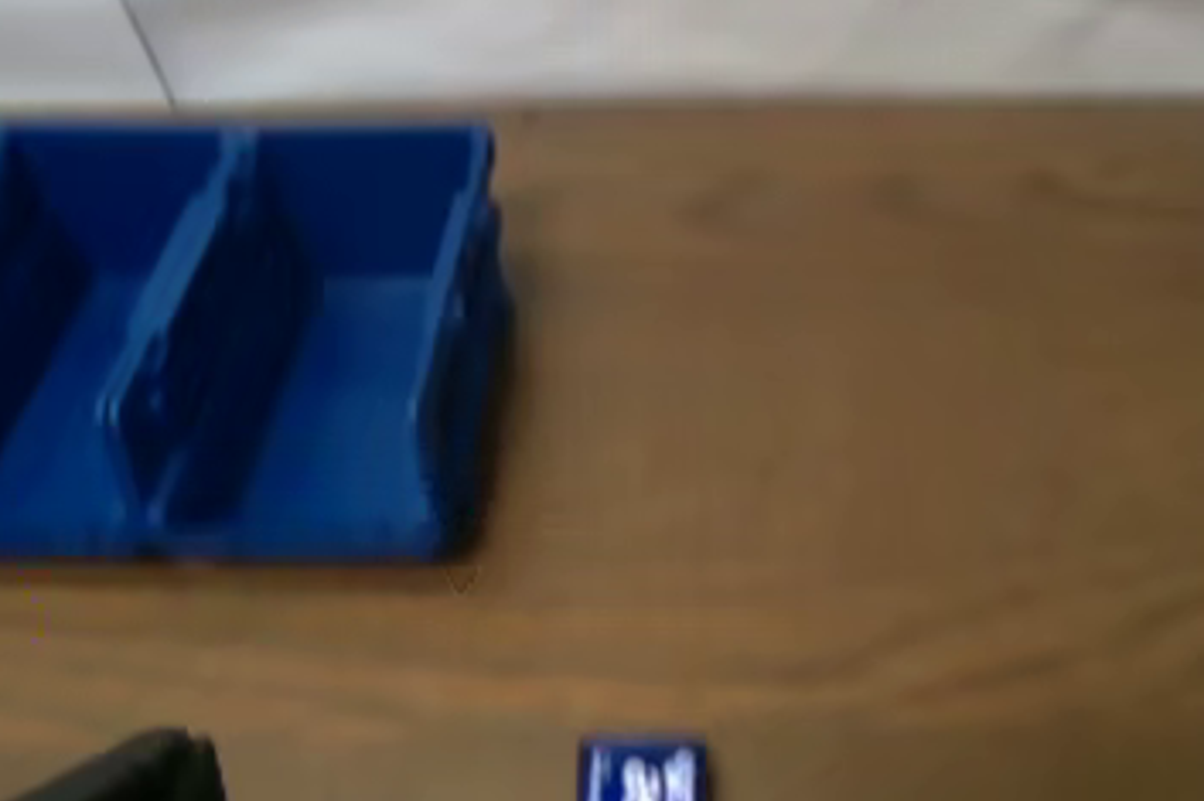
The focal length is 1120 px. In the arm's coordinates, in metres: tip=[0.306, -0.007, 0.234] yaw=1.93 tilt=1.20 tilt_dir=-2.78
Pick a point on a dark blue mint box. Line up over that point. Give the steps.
Dark blue mint box: pixel (642, 775)
Going straight down, the gripper lands: below the image
Offset right in the image ≈ -0.035 m
Offset up in the image ≈ 0.087 m
Image right, in the arm's axes = (cos(yaw), sin(yaw)) = (cos(1.93), sin(1.93)) = (-0.352, 0.936)
Image up, in the arm's axes = (-sin(yaw), cos(yaw)) = (-0.936, -0.352)
Move = offset right · image right + offset up · image up = -0.035 · (-0.352, 0.936) + 0.087 · (-0.936, -0.352) = (-0.069, -0.063) m
New position = tip + move = (0.306, -0.007) + (-0.069, -0.063) = (0.237, -0.070) m
Distance to move = √((-0.069)² + (-0.063)²) = 0.093 m
Lined up before moving (within 0.02 m)? 0.093 ≥ 0.02, so no
